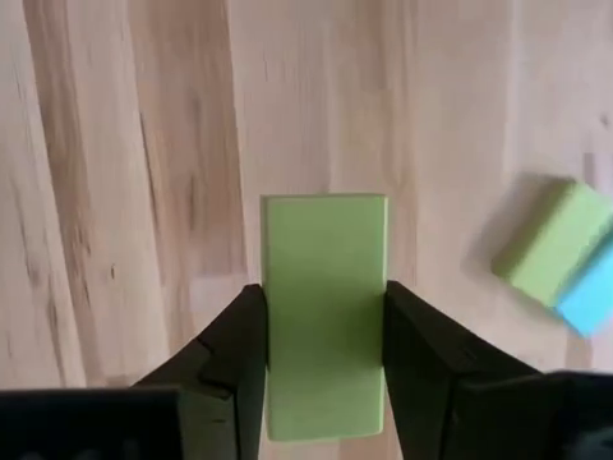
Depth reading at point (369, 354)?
10.1 cm

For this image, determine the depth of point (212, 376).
6.1 cm

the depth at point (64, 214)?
19.0 cm

